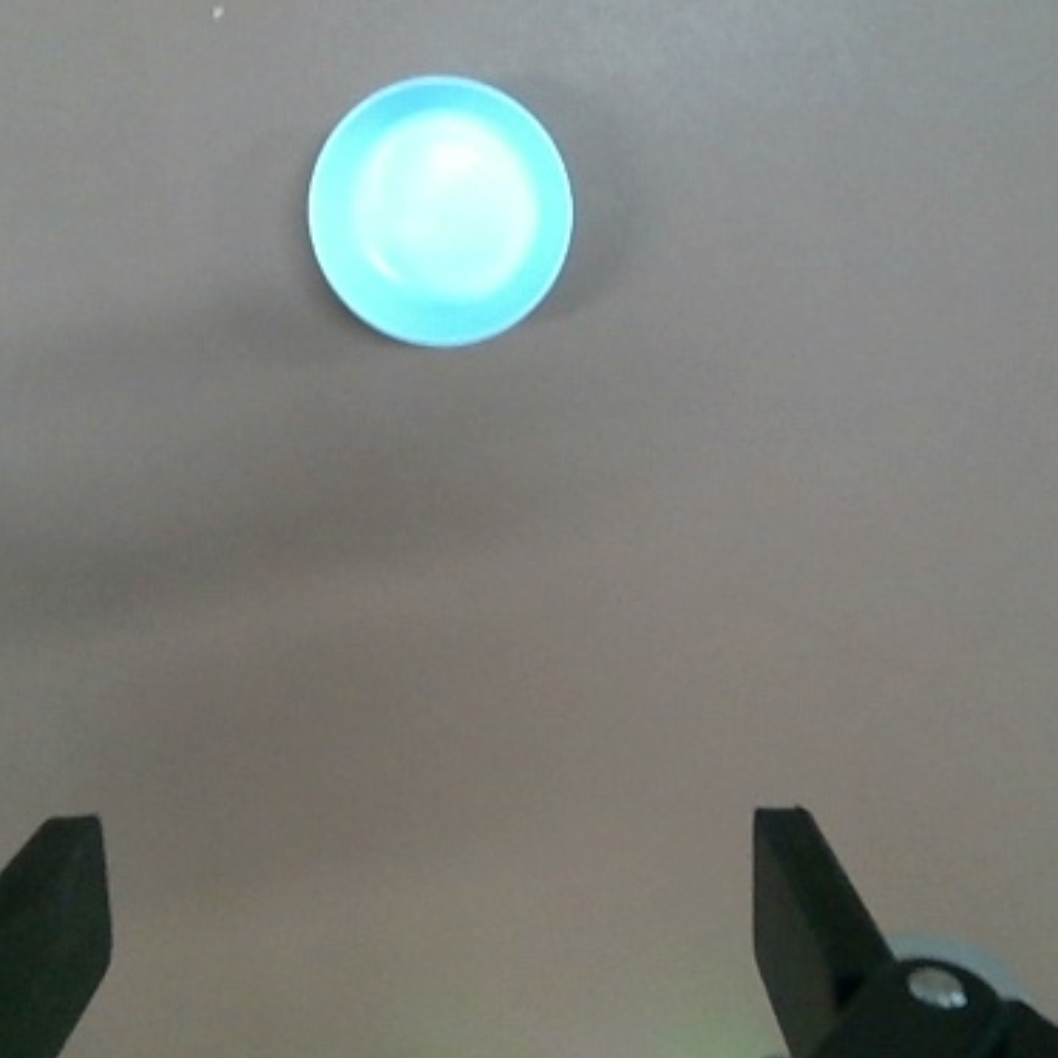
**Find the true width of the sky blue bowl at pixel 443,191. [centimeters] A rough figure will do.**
Approximately 12 cm.

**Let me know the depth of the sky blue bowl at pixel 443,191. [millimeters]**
Approximately 529 mm.

